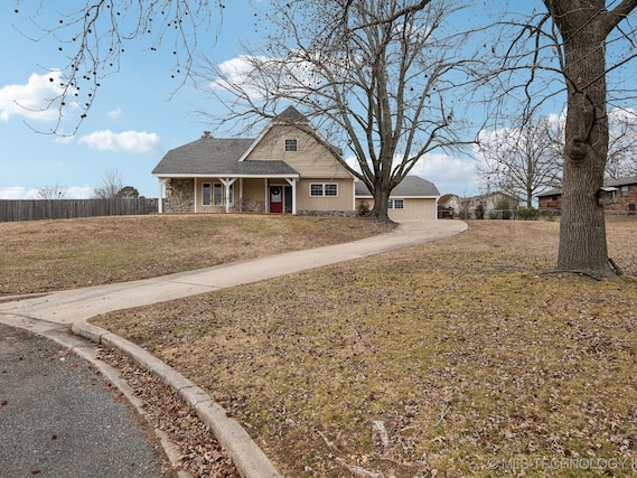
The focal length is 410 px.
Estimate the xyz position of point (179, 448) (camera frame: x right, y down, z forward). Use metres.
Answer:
(-1.07, 1.62, 3.18)

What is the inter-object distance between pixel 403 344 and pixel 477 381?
1.09m

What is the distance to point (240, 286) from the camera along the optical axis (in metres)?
9.17

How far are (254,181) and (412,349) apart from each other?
77.4 feet

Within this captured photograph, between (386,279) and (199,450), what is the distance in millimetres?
5531

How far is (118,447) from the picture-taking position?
126 inches

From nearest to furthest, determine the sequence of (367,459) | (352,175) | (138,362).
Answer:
(367,459)
(138,362)
(352,175)

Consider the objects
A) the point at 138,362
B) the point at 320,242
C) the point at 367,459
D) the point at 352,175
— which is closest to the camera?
the point at 367,459

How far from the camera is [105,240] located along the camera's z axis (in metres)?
15.8

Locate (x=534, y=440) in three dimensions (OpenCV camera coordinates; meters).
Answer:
(1.46, 1.36, 2.68)

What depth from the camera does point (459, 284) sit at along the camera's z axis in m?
6.88

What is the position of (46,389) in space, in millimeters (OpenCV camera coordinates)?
(-2799, 1546, 4285)

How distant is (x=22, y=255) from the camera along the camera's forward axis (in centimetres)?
1316

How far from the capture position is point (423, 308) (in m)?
5.76

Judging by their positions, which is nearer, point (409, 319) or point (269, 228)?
point (409, 319)

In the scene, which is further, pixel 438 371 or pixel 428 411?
pixel 438 371

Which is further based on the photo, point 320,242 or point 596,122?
point 320,242

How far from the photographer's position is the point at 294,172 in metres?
25.2

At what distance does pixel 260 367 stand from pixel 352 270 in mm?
5668

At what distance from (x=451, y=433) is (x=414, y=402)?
486 millimetres

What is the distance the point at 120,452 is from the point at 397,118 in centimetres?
2067

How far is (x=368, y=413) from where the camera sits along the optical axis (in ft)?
10.6

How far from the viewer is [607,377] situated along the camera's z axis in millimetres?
3397
